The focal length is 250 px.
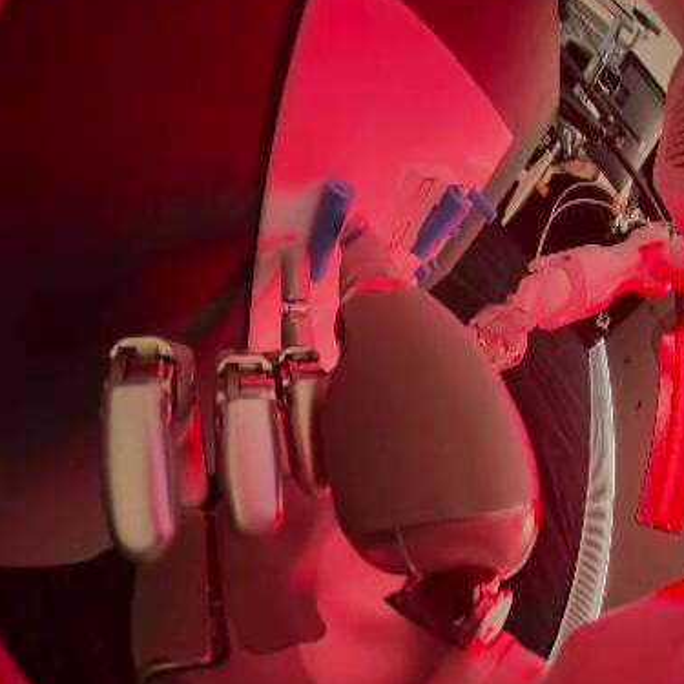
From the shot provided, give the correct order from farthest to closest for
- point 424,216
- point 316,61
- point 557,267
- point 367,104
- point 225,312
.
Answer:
point 557,267
point 424,216
point 225,312
point 367,104
point 316,61

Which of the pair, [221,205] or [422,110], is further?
[422,110]

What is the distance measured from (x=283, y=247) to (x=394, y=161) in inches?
3.26

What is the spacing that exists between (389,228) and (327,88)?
0.121m

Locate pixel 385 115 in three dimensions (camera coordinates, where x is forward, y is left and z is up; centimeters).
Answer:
(10.3, -2.3, 9.2)

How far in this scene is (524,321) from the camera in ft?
1.251

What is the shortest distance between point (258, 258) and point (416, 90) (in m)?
0.112

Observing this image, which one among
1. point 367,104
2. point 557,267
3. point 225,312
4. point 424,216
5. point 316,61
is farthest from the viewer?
point 557,267

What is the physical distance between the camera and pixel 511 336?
1.304ft

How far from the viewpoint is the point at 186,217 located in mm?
75

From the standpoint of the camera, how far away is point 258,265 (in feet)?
0.387

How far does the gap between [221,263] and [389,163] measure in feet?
0.355

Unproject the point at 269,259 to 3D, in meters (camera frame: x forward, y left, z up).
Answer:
(0.121, 0.038, 0.034)

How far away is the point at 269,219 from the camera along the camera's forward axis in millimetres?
102

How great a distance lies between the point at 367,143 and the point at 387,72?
1.25 inches

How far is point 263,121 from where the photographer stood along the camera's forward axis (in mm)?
70

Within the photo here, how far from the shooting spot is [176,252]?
80 millimetres

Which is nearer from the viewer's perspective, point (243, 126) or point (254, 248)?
point (243, 126)

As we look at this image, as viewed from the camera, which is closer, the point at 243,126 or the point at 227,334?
the point at 243,126

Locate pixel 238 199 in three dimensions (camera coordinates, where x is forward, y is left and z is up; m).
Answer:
(0.086, 0.042, 0.045)

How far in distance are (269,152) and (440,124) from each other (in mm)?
129

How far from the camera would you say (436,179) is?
162 millimetres

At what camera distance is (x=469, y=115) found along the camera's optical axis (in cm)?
15.0
